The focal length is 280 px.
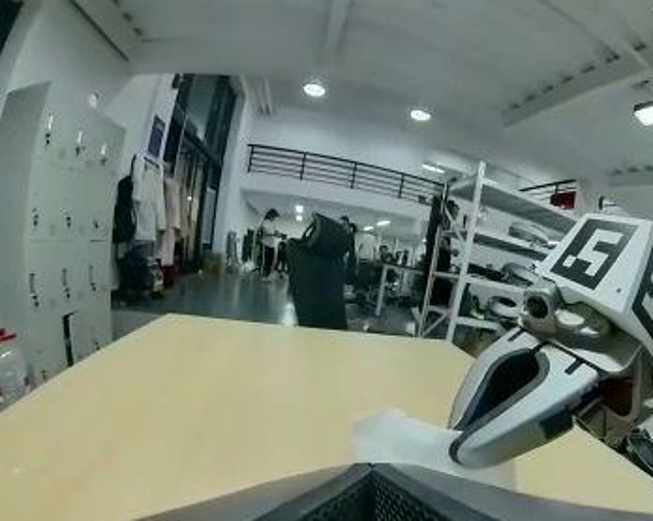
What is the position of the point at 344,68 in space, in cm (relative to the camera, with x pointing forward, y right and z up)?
(245.4, 11.6, 175.7)

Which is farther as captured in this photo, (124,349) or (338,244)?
(338,244)

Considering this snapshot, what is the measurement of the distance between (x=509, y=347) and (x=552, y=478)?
0.298 metres

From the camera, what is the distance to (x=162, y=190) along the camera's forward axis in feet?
9.368

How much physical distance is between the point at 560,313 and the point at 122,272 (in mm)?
3430

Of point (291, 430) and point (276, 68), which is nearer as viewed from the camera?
point (291, 430)

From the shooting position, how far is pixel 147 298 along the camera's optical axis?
119.05 inches

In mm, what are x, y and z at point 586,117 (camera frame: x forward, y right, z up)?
(2048, 2403, 1561)

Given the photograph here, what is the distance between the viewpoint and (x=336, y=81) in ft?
8.324

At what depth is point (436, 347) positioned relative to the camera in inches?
34.46

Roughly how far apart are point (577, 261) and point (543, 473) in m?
0.339

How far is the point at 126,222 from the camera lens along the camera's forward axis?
2511mm

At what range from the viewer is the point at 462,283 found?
212.3 centimetres

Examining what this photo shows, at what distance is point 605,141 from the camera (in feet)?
7.320

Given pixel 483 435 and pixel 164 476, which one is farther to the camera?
pixel 164 476

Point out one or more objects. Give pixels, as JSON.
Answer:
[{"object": "tissue", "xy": [394, 437]}]

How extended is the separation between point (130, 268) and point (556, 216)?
426.0 cm

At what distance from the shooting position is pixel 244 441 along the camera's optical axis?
0.316m
